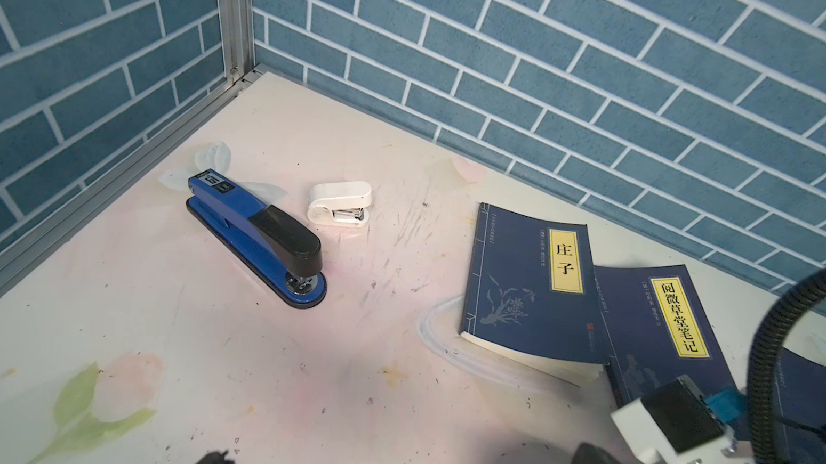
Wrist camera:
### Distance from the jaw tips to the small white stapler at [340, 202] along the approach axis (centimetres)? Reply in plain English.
Along the tool axis, the small white stapler at [340, 202] sits beyond the tool tip by 27.5 cm.

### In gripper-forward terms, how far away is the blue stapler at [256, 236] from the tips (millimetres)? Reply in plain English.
Ignoring sideways offset, the blue stapler at [256, 236] is ahead of the fingertips along the gripper's pointing direction by 209 mm.

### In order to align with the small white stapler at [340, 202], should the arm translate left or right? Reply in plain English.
Horizontally, the small white stapler at [340, 202] is offset from the gripper to the left.

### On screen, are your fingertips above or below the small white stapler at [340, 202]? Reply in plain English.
In the picture, the fingertips are below the small white stapler at [340, 202].

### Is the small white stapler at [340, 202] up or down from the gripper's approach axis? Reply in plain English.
In the gripper's frame, pointing straight at the small white stapler at [340, 202] requires the gripper to move down.

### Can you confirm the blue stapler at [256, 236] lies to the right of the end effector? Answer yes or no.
No

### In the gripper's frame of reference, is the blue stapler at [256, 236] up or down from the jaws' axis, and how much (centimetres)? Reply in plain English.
For the arm to point straight at the blue stapler at [256, 236], its up/down shift in the gripper frame is 3.6 cm down.

